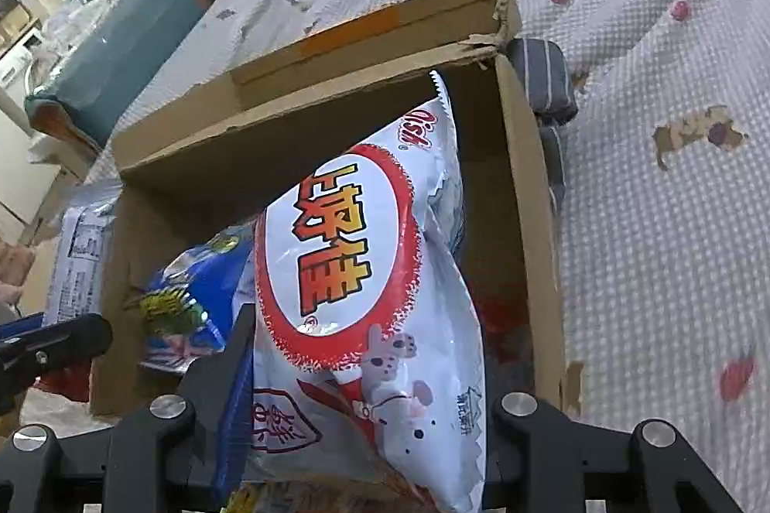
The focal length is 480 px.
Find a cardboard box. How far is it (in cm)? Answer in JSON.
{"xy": [213, 157], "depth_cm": 30.4}
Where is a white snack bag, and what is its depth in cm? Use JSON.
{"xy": [368, 338], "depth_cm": 8.2}
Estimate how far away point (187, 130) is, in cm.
41.1
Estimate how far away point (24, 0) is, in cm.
235.2
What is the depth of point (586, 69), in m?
0.366
